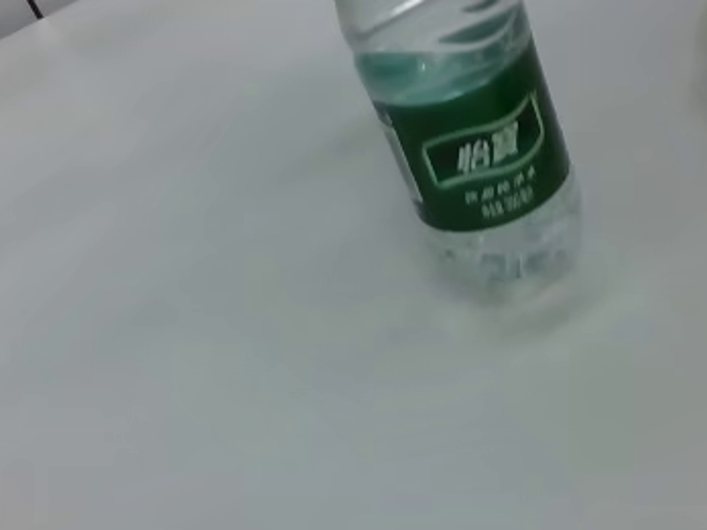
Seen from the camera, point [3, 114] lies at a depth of 79.7 centimetres.
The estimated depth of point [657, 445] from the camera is 40.4 centimetres.
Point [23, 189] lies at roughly 70.6 centimetres from the camera.
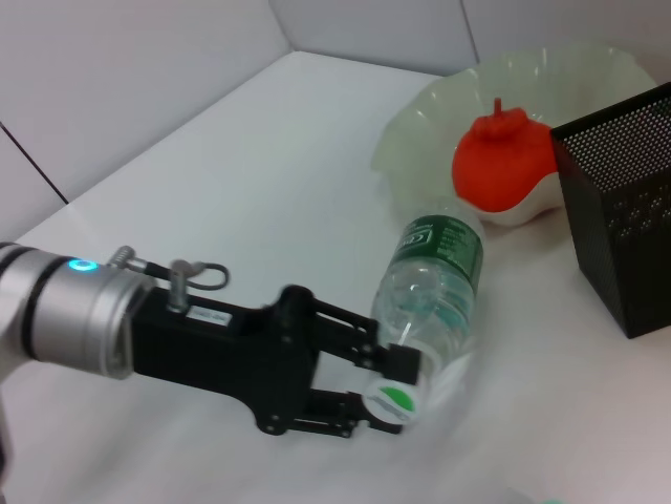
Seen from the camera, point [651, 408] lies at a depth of 34.0 centimetres.
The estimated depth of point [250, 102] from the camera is 90.4 centimetres.
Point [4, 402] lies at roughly 58.6 centimetres from the camera.
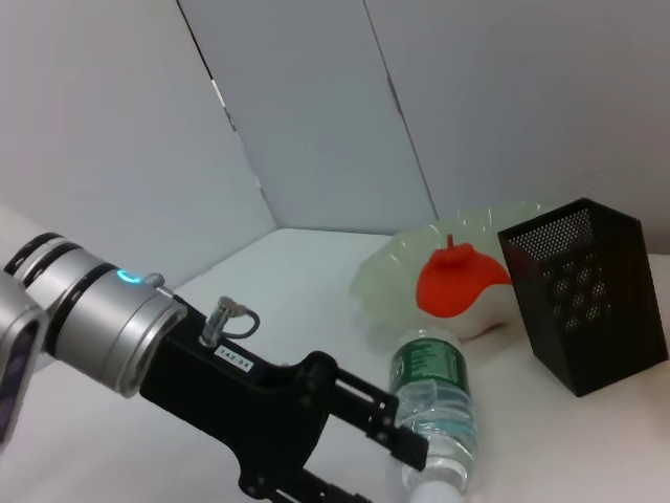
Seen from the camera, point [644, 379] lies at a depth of 44.2 centimetres.
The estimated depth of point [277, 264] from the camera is 96.0 centimetres.
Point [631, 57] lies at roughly 52.7 centimetres from the camera.
